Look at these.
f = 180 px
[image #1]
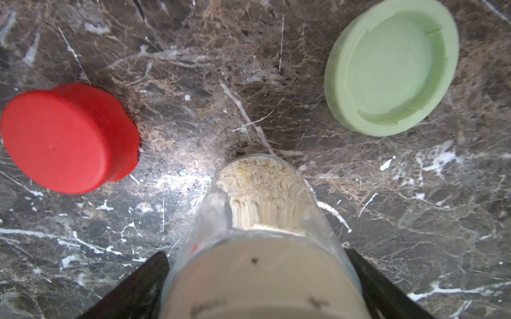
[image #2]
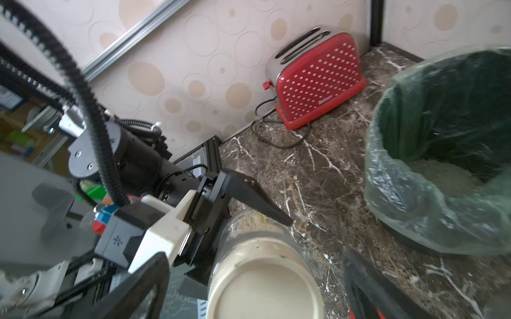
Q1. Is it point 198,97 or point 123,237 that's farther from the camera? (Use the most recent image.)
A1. point 198,97

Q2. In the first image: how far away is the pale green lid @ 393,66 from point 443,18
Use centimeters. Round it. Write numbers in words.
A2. three centimetres

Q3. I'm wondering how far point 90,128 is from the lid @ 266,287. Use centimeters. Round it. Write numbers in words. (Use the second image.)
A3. fifteen centimetres

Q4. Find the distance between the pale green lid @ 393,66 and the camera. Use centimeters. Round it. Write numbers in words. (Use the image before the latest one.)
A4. twelve centimetres

